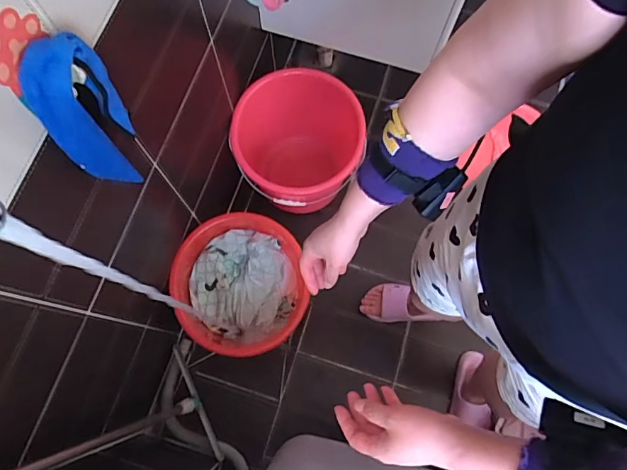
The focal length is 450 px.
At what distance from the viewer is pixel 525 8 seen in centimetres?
31.9

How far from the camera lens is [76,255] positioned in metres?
0.411

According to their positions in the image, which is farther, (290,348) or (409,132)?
(290,348)

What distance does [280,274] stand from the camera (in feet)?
4.031

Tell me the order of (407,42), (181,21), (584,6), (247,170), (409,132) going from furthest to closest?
1. (247,170)
2. (407,42)
3. (181,21)
4. (409,132)
5. (584,6)

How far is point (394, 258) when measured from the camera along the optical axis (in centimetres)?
140.0

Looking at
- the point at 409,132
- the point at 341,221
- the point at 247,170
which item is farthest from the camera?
the point at 247,170

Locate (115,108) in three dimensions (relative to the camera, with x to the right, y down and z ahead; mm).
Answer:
(-275, -176, 629)

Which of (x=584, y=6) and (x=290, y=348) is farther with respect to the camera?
(x=290, y=348)

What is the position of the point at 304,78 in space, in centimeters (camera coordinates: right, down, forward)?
(-2.5, -42.3, 122.7)

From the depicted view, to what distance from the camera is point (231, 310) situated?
1.194m

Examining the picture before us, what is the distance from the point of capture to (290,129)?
131.4cm

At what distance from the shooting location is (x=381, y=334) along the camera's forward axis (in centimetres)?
137.2

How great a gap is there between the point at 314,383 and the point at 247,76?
903 mm

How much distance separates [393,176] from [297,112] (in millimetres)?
838

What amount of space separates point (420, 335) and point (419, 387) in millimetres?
153

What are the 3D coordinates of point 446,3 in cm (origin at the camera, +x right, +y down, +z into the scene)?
(28.5, -49.7, 97.2)

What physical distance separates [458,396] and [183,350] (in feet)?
2.612

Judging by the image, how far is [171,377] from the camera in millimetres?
1282

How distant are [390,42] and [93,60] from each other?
731 millimetres

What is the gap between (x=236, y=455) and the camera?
49.72 inches

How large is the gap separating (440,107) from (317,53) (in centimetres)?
119.9

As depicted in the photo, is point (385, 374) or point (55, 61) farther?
point (385, 374)
